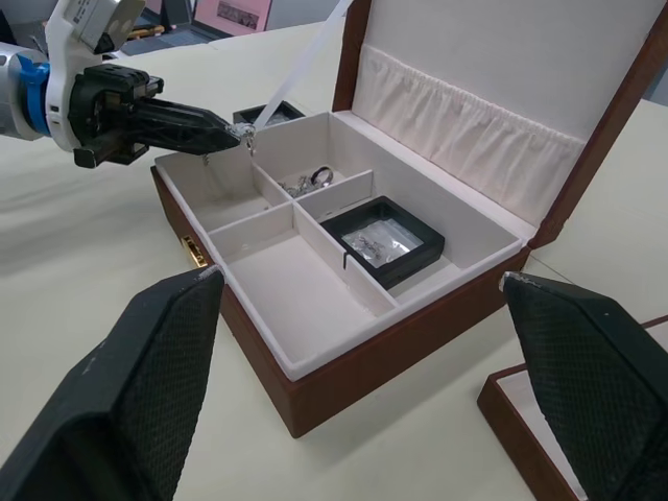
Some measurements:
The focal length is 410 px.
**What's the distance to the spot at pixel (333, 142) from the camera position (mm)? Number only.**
384

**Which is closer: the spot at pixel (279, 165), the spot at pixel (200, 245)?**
spot at pixel (200, 245)

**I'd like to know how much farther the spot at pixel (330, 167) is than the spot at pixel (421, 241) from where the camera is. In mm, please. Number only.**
85

